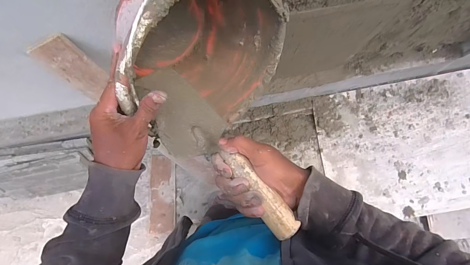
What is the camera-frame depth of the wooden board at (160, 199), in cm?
127.8
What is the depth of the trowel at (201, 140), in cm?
37.4
